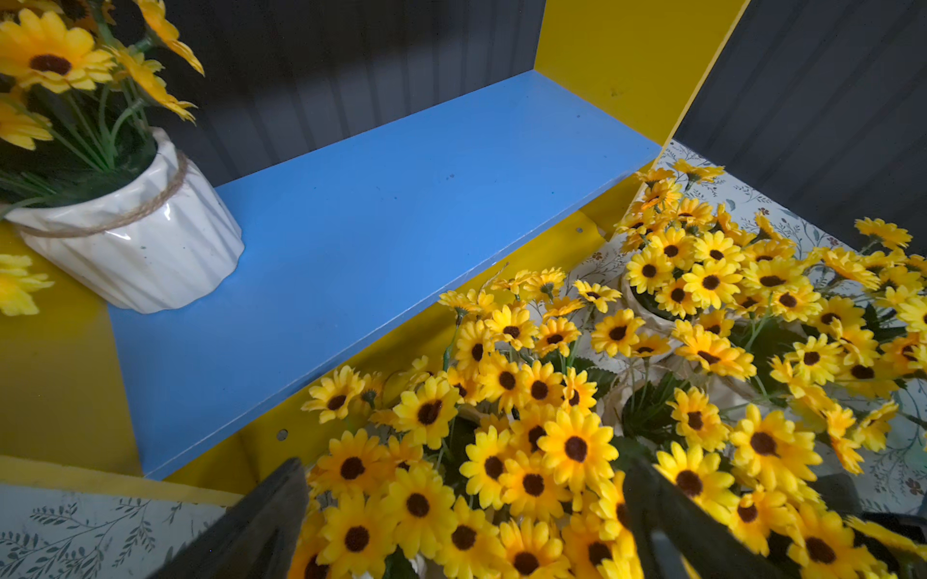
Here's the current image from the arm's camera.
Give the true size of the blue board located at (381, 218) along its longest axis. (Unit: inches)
Roughly 19 in.
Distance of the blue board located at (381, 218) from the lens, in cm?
I'd estimate 28 cm.
